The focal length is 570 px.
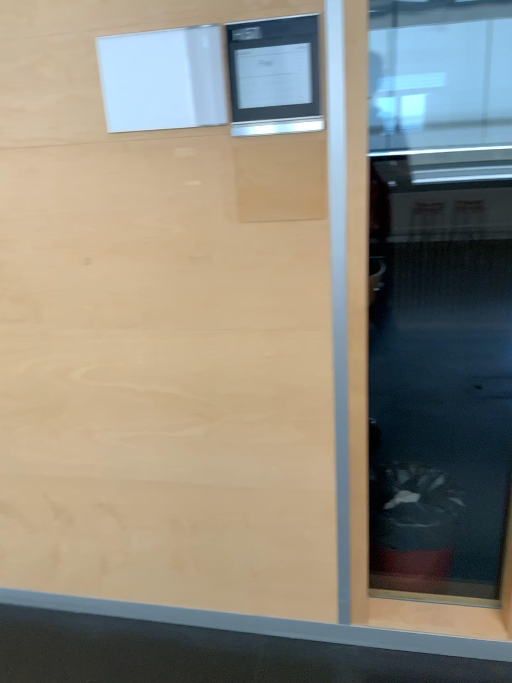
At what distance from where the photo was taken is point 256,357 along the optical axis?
61.0 inches

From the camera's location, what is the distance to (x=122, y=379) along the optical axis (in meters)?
1.64

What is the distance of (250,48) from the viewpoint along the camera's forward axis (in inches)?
50.2

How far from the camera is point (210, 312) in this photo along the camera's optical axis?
1526 millimetres

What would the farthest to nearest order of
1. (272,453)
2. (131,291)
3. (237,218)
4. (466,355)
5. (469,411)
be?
(466,355), (469,411), (272,453), (131,291), (237,218)

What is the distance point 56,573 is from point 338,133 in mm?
1677

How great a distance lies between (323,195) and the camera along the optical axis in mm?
1368

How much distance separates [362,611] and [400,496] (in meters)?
0.79

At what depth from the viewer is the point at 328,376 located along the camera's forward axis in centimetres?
152

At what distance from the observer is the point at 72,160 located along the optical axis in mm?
1443

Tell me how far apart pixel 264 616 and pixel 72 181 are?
4.76ft

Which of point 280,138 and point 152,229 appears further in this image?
point 152,229

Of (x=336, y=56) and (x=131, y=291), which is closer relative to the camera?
(x=336, y=56)

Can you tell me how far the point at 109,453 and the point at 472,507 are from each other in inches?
62.1

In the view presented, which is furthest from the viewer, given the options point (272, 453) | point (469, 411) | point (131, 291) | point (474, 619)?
point (469, 411)

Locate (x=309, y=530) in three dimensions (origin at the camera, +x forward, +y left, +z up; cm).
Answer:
(172, -16, -59)

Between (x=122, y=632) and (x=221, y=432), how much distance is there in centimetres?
83

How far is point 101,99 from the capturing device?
138 centimetres

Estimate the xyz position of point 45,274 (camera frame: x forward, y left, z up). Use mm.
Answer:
(1566, 572, 162)

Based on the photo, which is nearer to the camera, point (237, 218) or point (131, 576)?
point (237, 218)

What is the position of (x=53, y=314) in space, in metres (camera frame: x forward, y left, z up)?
(1.61, 0.56, 0.05)

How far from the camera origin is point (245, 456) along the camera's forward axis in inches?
65.4

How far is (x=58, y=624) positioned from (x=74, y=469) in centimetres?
61
